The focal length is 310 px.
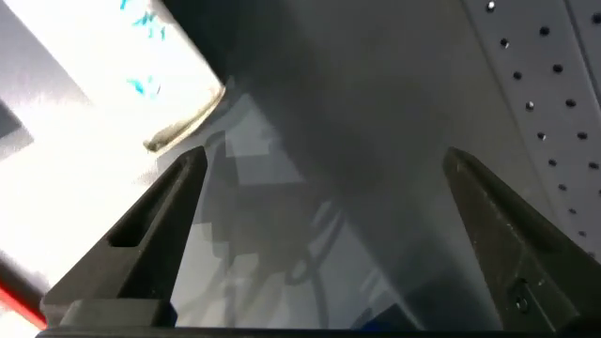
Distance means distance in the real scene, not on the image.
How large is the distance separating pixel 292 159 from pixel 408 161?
7.9 centimetres

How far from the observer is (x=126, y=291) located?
72 mm

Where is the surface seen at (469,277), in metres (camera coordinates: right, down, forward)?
(0.125, 0.080, 0.225)

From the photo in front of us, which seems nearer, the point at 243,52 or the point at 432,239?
the point at 243,52

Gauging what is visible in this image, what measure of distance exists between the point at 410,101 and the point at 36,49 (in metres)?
0.192

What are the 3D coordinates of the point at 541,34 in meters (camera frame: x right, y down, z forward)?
(0.133, -0.074, 0.167)

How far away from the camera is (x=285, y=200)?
0.557 feet

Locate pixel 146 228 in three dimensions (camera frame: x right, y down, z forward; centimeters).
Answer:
(-4.8, 1.9, 9.7)

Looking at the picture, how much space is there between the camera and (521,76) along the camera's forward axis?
7.55 inches

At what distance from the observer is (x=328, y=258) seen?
7.25 inches

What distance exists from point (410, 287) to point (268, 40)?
180mm

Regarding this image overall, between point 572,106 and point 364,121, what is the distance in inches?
4.84

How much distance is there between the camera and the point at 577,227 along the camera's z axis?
231 millimetres

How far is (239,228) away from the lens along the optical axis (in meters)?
0.167

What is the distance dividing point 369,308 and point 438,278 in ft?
0.186

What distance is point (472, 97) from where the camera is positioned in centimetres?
20.0

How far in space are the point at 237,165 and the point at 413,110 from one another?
0.114 m

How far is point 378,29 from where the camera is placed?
17.7 cm

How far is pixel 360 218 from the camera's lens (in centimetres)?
18.7
